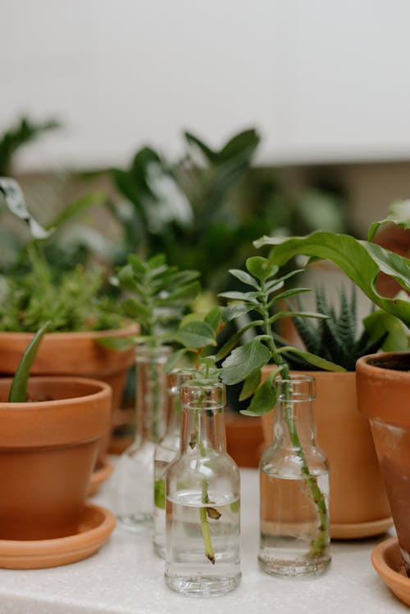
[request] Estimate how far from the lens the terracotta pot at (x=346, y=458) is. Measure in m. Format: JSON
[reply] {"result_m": 0.737}
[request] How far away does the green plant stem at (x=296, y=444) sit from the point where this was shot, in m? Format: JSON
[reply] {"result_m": 0.695}
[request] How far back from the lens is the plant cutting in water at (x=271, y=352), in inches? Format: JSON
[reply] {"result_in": 26.9}
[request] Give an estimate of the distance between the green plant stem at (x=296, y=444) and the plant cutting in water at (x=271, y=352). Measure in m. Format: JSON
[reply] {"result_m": 0.060}
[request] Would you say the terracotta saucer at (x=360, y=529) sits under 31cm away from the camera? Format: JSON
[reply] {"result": false}
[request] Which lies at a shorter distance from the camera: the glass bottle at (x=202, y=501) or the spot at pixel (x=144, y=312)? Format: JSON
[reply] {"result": "glass bottle at (x=202, y=501)"}
